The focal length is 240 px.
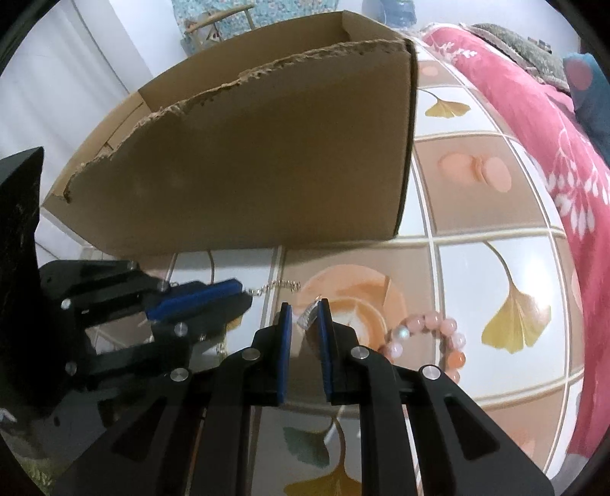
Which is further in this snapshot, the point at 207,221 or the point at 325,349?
the point at 207,221

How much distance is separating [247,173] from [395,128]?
6.3 centimetres

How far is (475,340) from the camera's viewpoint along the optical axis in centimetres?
9.4

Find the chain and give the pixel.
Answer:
(275, 286)

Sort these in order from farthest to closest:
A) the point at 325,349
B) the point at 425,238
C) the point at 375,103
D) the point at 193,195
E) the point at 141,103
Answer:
the point at 141,103, the point at 425,238, the point at 193,195, the point at 325,349, the point at 375,103

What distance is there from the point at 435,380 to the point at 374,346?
0.054m

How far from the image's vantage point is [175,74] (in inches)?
8.08

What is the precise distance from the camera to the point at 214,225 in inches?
5.31

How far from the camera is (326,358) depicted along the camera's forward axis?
0.079 meters

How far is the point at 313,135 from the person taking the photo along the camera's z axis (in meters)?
0.076

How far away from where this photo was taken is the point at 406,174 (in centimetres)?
9.1

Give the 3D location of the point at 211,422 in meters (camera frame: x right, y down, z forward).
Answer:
(-0.025, 0.046, 0.047)

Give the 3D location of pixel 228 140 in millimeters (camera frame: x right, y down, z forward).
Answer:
(-28, -42, 78)

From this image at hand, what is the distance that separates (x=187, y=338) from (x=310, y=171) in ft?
0.307

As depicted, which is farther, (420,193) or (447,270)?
(420,193)

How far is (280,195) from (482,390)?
0.483ft

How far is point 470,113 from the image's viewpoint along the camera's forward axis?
0.154 metres

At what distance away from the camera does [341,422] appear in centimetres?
9.7
